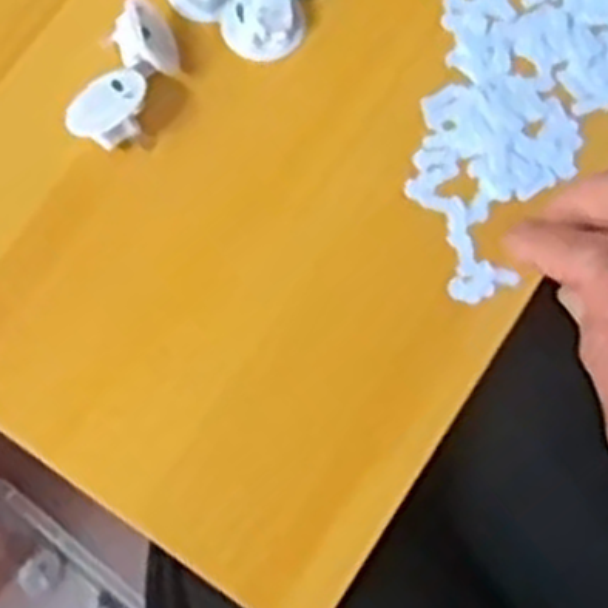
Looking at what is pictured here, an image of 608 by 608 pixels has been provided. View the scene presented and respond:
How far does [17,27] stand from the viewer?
48.8 cm

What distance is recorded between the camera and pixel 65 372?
1.415 feet

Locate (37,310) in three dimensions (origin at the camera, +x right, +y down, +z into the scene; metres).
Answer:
(-0.097, 0.002, 0.440)

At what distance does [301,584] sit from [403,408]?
70 millimetres

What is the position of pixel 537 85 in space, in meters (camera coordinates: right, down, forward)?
(0.091, -0.085, 0.459)

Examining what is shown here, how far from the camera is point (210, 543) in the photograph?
419 mm

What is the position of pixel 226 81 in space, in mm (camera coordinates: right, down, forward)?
(-30, -87, 463)

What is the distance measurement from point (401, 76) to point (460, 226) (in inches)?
2.61

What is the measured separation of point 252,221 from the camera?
0.45 meters

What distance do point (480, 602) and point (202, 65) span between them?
0.23m

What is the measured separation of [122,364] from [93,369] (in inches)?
0.41

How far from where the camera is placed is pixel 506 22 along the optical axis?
1.534 ft

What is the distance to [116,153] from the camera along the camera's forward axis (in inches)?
17.99

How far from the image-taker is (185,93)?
0.46 m

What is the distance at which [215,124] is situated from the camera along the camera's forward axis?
459 millimetres

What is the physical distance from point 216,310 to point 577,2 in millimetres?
188

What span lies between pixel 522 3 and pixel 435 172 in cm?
8.1

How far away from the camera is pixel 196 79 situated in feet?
1.52
